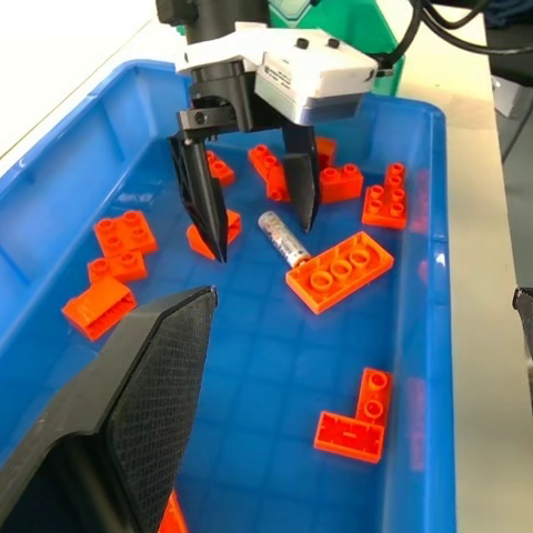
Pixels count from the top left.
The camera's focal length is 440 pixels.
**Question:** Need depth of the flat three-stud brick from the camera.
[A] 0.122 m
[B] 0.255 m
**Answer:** [B] 0.255 m

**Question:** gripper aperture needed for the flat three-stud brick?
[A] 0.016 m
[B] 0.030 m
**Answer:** [B] 0.030 m

